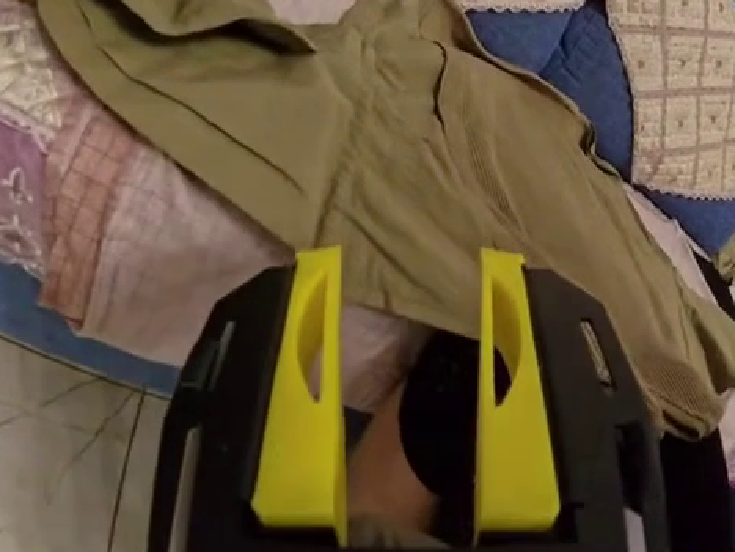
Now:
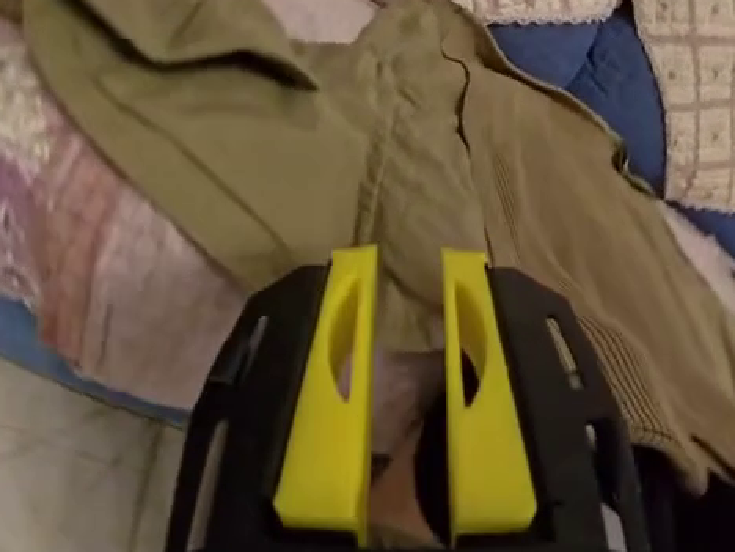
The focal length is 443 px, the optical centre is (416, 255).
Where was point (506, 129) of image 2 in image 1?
[480, 109]
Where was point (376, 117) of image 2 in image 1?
[361, 89]
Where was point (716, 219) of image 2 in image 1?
[680, 203]
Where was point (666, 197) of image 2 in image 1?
[632, 180]
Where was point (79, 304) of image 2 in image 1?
[86, 263]
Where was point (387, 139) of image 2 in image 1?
[368, 112]
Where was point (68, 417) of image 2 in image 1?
[54, 388]
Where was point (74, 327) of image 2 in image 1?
[79, 287]
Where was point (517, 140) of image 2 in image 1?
[489, 121]
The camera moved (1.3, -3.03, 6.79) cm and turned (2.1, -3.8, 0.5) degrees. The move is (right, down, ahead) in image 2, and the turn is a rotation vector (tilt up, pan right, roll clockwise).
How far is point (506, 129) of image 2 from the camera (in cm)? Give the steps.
Match in image 1: (480, 109)
Lens distortion: small
With the camera's turn undone = (480, 109) rotated by (-2.1, 3.8, -0.5) degrees = (508, 125)
Parallax in y = 125 - 129 = -4 px, too small to triangulate
Estimated depth ≈ 111.6 cm
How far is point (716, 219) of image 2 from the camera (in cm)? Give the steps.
Match in image 1: (680, 203)
Lens distortion: too large to triangulate
Estimated depth ≈ 203.9 cm
